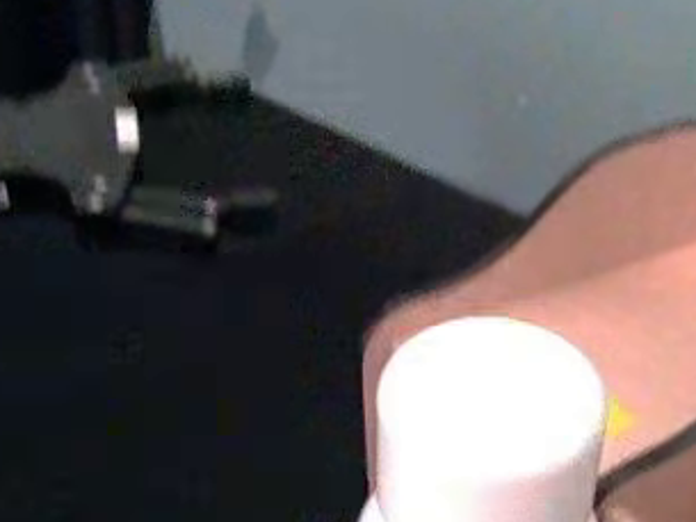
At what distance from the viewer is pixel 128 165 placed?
0.360 m

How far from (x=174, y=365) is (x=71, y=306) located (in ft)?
0.298

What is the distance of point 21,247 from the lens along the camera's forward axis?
58.9 centimetres

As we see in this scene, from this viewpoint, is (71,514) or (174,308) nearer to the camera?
(71,514)

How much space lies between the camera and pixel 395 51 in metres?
0.672

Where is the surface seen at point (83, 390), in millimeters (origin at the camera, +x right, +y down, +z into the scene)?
(-127, 64, 447)

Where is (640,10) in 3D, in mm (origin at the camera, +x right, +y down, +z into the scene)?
(159, -136, 478)

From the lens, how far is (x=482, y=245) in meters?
0.571

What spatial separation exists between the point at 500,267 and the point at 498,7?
29.3 cm

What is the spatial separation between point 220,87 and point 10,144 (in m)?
0.094

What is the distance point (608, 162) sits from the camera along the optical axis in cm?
33.5

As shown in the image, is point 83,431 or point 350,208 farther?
point 350,208

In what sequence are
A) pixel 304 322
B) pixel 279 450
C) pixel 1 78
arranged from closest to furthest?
pixel 279 450 → pixel 304 322 → pixel 1 78

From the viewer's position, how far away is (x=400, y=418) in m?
0.122

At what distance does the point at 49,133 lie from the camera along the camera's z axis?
36.8cm

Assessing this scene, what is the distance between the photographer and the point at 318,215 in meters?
0.619

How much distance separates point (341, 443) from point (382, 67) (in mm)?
372

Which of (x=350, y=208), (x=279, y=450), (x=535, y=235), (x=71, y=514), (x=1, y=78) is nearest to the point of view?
(x=535, y=235)

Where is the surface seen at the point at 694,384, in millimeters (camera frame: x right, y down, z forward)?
(116, 41, 290)

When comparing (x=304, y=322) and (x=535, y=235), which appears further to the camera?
(x=304, y=322)

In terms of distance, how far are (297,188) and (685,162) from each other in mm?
351

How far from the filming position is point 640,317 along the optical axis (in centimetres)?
32.8

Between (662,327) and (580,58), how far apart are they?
25.1 cm
